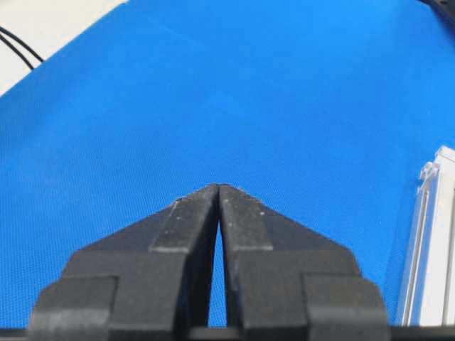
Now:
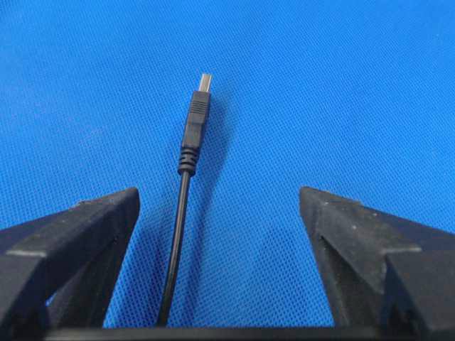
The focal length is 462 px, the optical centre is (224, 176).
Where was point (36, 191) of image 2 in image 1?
[47, 264]
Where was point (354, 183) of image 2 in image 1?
hidden
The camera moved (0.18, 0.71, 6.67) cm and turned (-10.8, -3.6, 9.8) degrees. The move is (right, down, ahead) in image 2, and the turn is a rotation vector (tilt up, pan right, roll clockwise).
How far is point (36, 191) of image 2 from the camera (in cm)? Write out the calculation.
Match in image 1: (47, 264)
Lens distortion: small
Without the rotation = (47, 264) rotated by (10.8, 3.6, -9.8) degrees = (93, 200)
Parallax in x = 93 − 36 = 57 px
Pixels from centre = 93 − 224 = -131 px
Depth = (focal length × move right − pixels from centre × move ahead) / parallax = (462 × 0.18 − (-131) × 6.67) / 57 = (83.16 − (-873.77)) / 57 = 956.93 / 57 = 16.8 cm
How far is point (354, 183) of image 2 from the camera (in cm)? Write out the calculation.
Match in image 1: hidden, so can't triangulate
Estimated depth ≈ 18.5 cm
